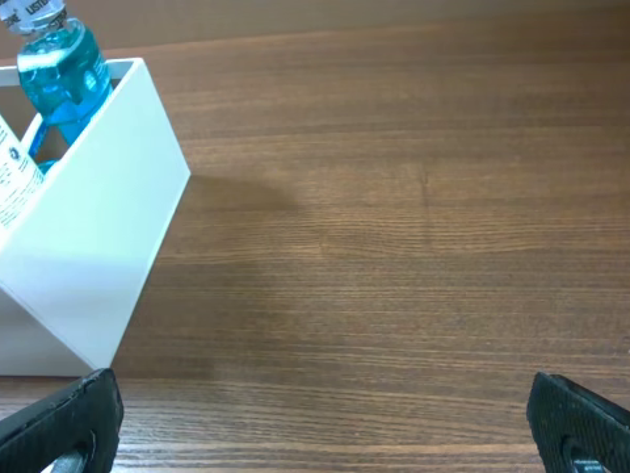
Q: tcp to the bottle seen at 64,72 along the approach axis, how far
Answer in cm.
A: About 17 cm.
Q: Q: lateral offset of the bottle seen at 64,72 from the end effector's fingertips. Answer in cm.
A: Left 15 cm.
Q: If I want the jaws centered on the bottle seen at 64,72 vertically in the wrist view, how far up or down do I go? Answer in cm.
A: Up 6 cm.
